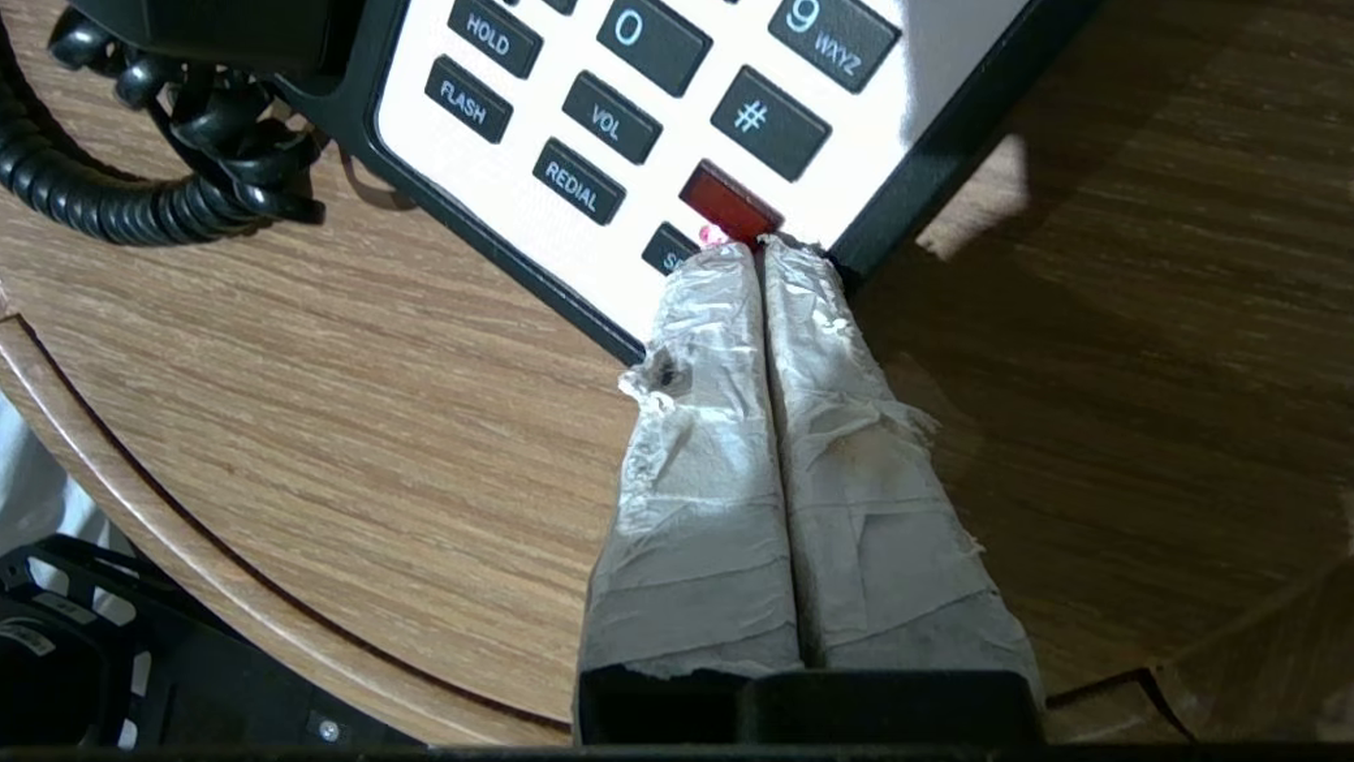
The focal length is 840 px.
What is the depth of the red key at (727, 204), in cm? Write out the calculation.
Physical span ~ 1.3 cm
Edge pixels: (691, 177), (766, 234)
Apparent span = sqrt((766 - 691)**2 + (234 - 177)**2) = 94 px
Depth = focal length * physical span / apparent span = 840 * 1.3 / 94 = 11.6 cm
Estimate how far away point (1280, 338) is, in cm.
12.8
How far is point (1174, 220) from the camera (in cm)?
12.8
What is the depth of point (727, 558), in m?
0.077
